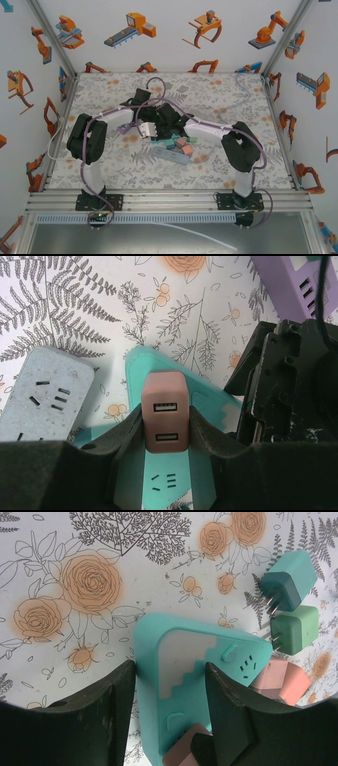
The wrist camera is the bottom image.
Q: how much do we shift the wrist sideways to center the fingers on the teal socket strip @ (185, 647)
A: 10 millimeters right
